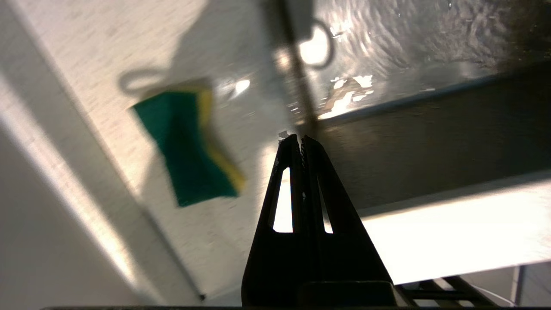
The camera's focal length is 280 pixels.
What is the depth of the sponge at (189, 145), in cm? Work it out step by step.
True size ≈ 9.3 cm
Edges: (168, 91), (210, 198)
Size in the image = √((210 − 168)² + (198 − 91)²) = 115 px
Depth = focal length × true size / size in the image = 280 × 9.3 / 115 = 22.6 cm
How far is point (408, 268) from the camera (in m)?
0.293
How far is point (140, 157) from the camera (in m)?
0.243
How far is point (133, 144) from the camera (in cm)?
23.8
